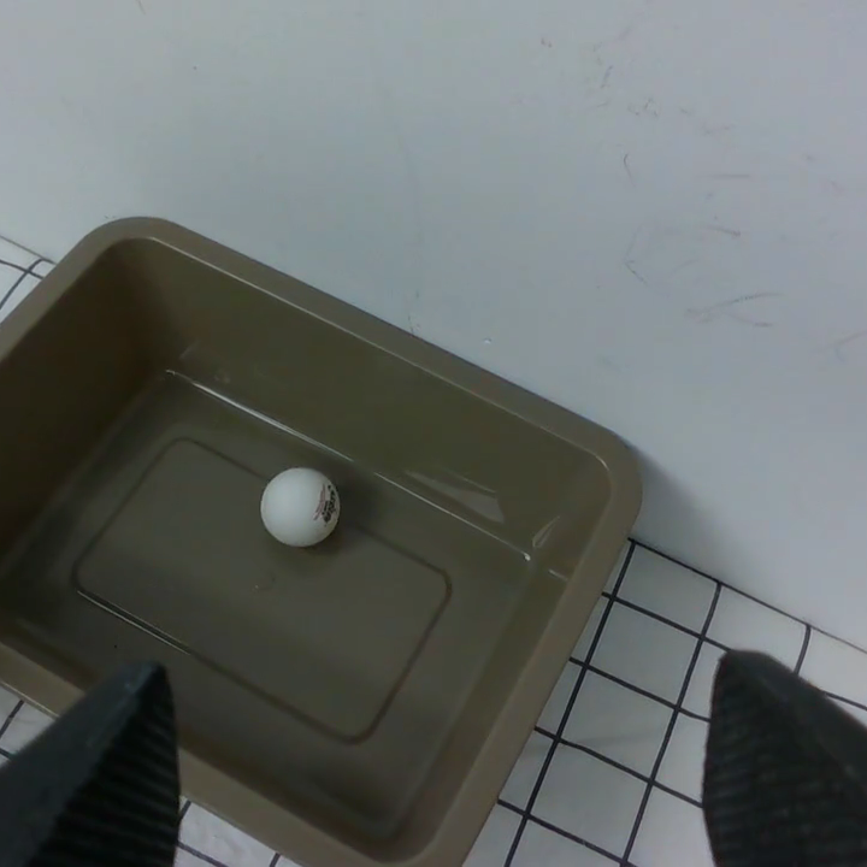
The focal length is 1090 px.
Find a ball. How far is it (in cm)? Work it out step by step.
Position in the image: (301, 501)
Endpoints: (299, 467), (299, 546)
Size in the image = 546 - 467 = 79 px
Real size ~ 4.1 cm
Depth = focal length * real size / size in the image = 1090 * 4.1 / 79 = 56.6 cm
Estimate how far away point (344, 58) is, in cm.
41.7
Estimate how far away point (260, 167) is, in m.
0.502
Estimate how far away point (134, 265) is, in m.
0.572
